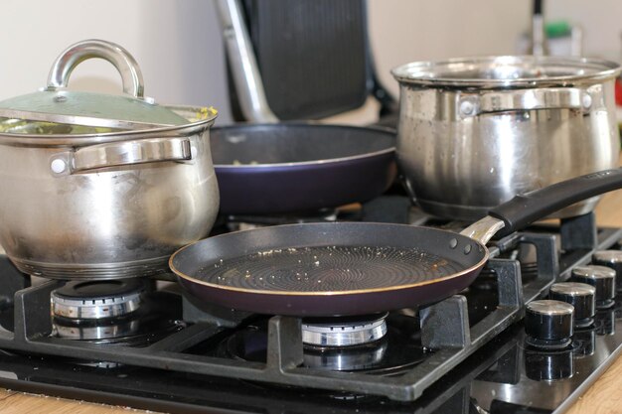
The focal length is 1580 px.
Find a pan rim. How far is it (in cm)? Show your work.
Pixel: (330, 293)
Edges: (178, 275), (485, 263)
Size in the image = sqrt((485 - 178)**2 + (275 - 263)**2) = 307 px
Physical size ~ 23.7 cm
Depth = focal length * physical size / size in the image = 1580 * 23.7 / 307 = 122.0 cm
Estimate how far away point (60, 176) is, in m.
1.24
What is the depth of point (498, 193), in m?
1.46
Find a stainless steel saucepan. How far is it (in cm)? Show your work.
Pixel: (502, 128)
Edges: (396, 148), (613, 110)
Size in the image = sqrt((613 - 396)**2 + (148 - 110)**2) = 220 px
Physical size ~ 20.5 cm
Depth = focal length * physical size / size in the image = 1580 * 20.5 / 220 = 147.2 cm
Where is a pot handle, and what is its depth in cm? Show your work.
Pixel: (121, 155)
Edges: (50, 164), (191, 146)
Size in the image = sqrt((191 - 50)**2 + (164 - 146)**2) = 142 px
Physical size ~ 11.1 cm
Depth = focal length * physical size / size in the image = 1580 * 11.1 / 142 = 123.5 cm
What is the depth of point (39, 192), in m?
1.25
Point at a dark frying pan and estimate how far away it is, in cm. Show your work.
Pixel: (299, 167)
Edges: (216, 171), (394, 161)
Size in the image = sqrt((394 - 216)**2 + (171 - 161)**2) = 178 px
Physical size ~ 17.8 cm
Depth = focal length * physical size / size in the image = 1580 * 17.8 / 178 = 158.0 cm
